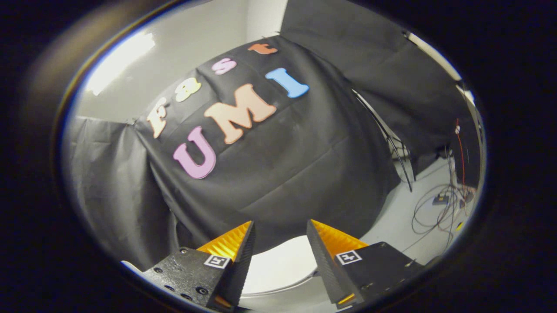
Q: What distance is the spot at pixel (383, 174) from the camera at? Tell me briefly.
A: Its depth is about 72.0 centimetres.
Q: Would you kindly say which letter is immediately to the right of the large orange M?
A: The blue letter I is immediately to the right of the orange M.
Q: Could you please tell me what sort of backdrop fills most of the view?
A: Draped black cloth
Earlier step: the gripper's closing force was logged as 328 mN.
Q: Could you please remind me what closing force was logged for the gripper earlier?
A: The gripper's closing force was logged as 328 mN.
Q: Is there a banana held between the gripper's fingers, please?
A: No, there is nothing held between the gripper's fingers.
